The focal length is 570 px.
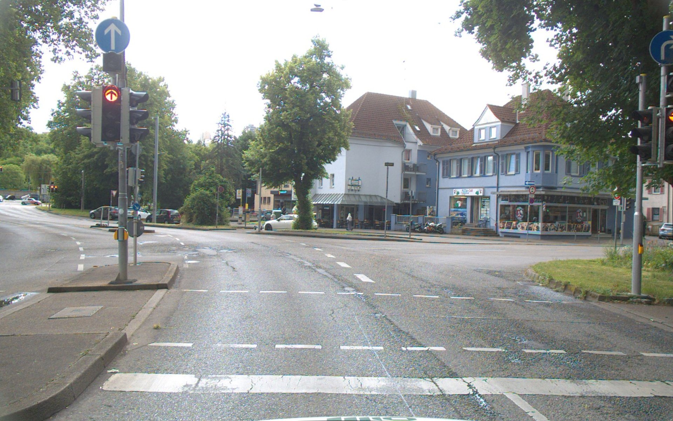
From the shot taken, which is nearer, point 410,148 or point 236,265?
point 236,265

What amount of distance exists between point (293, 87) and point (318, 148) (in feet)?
16.4

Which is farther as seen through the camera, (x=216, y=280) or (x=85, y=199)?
(x=85, y=199)

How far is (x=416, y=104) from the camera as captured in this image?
217 ft

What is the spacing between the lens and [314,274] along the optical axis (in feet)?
43.3

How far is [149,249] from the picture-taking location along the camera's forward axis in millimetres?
19980

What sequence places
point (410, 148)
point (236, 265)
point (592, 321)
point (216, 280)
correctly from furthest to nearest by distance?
1. point (410, 148)
2. point (236, 265)
3. point (216, 280)
4. point (592, 321)

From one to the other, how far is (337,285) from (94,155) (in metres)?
67.2

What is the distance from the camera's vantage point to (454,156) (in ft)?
174

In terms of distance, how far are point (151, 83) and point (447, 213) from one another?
40.8 m

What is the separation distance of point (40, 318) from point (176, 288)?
9.82 ft

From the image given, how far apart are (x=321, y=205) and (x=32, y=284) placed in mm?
54758

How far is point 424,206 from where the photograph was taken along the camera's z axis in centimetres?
6129

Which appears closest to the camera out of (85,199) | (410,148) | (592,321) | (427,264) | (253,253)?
(592,321)

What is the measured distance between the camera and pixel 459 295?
1067 centimetres

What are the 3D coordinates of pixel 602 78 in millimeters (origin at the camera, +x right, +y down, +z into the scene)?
(7650, -3611, 16643)

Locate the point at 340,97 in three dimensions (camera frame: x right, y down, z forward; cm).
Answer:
(-12, -649, 3532)

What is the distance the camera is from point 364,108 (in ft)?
201

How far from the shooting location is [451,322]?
7.80 metres

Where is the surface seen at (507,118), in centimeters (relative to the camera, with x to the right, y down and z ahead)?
(1431, -735, 4903)

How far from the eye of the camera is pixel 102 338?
5894mm

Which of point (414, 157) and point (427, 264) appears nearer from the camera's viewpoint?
point (427, 264)

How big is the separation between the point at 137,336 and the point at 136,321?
2.67 ft
